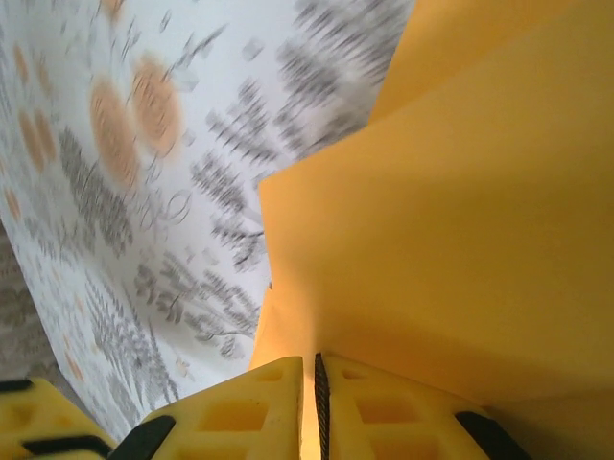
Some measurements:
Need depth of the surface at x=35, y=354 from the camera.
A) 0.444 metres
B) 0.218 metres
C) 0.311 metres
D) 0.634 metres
D
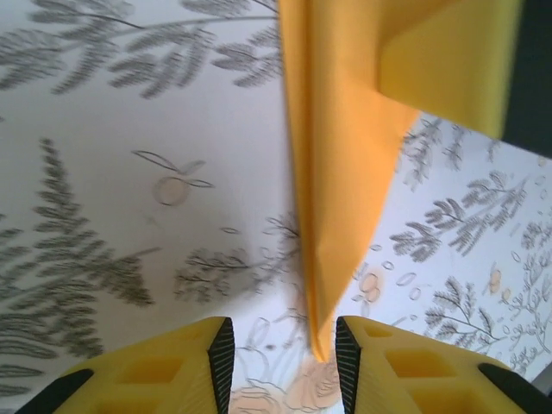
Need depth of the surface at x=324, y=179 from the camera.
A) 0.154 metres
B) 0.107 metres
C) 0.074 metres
B
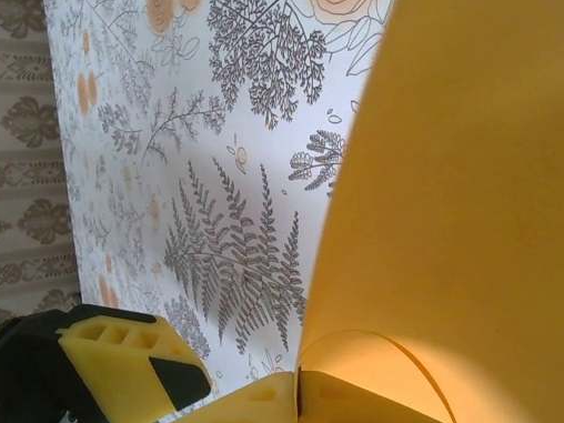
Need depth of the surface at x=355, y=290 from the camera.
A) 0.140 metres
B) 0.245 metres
A
